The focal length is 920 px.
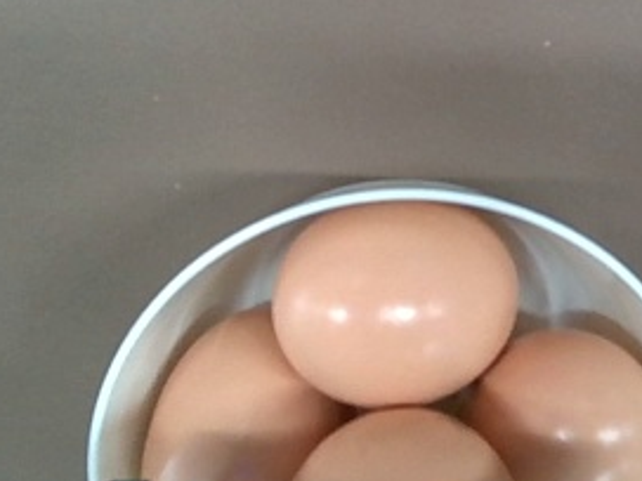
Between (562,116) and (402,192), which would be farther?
(562,116)

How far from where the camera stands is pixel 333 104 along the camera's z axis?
0.657ft

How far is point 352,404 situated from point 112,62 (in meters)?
0.088

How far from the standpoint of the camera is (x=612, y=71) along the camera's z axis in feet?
0.635

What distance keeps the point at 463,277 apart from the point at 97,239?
8.9cm

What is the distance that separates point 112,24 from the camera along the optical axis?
197 millimetres

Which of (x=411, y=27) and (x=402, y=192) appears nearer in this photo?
(x=402, y=192)

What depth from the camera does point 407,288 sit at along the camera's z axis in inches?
6.49

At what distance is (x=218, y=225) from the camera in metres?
0.212

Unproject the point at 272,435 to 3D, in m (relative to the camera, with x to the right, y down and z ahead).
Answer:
(-0.009, 0.037, 0.180)

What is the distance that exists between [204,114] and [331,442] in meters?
0.077

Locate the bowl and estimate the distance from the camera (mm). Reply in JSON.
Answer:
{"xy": [119, 392], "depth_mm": 182}

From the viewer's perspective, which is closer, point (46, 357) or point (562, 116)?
point (562, 116)

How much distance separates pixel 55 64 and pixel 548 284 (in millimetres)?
115

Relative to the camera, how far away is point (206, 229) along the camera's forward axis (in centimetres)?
21.2

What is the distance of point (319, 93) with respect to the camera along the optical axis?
20.0 centimetres

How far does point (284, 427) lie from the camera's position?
0.180m

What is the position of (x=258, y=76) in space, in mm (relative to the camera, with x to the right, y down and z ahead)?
(-13, -35, 199)
